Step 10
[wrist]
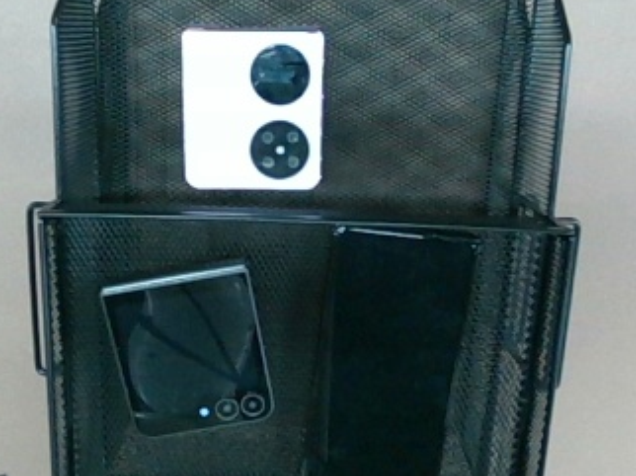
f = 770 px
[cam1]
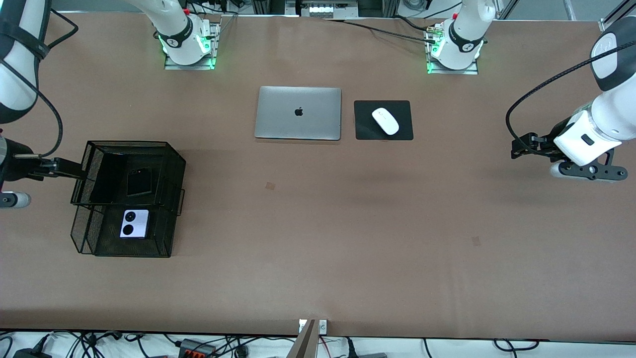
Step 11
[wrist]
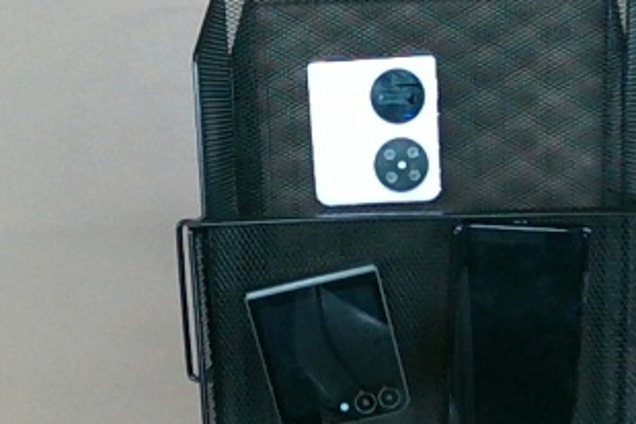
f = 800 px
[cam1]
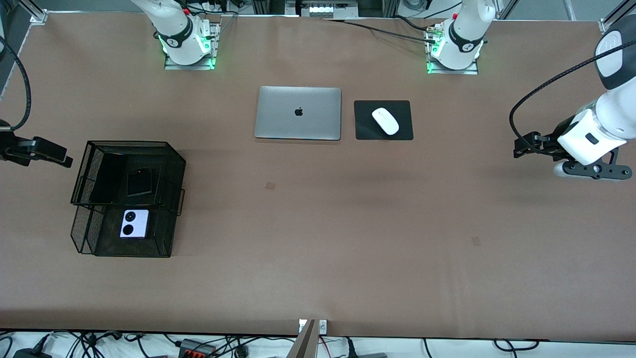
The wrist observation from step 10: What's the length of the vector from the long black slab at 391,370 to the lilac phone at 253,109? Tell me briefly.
Straight-line distance, the long black slab at 391,370 to the lilac phone at 253,109: 15.4 centimeters.

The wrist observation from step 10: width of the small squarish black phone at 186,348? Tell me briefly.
Measured across, the small squarish black phone at 186,348 comes to 7.1 centimeters.

